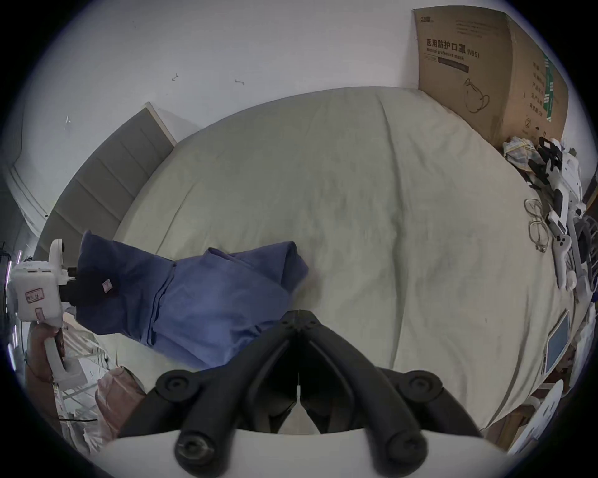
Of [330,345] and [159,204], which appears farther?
[159,204]

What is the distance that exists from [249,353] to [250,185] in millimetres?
332

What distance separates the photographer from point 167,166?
64.6 centimetres

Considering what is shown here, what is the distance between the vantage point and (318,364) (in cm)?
6.8

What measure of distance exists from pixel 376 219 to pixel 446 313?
0.509 ft

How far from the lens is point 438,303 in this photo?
0.502 ft

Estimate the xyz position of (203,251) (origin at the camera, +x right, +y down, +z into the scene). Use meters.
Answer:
(-0.168, 0.021, 0.282)

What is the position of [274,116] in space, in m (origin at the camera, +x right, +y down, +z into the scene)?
(-0.089, -0.457, 0.552)

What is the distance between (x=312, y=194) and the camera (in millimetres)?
284

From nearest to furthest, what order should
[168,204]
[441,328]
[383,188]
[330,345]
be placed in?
1. [330,345]
2. [441,328]
3. [383,188]
4. [168,204]

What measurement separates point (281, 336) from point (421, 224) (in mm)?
233

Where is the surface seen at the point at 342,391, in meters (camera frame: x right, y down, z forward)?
(0.016, 0.056, 0.048)

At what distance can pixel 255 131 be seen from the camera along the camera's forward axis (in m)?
0.505

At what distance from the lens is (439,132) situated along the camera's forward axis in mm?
311

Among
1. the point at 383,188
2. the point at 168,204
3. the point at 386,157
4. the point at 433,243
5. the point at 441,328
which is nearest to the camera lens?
the point at 441,328

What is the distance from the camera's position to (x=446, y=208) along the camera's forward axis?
8.23 inches

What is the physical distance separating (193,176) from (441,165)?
0.636 m

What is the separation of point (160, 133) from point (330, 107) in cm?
102.3

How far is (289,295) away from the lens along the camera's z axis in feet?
0.642

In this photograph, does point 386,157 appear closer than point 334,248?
No

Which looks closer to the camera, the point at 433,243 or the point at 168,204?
the point at 433,243

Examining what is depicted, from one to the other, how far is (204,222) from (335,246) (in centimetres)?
26.0

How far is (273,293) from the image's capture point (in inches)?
7.57
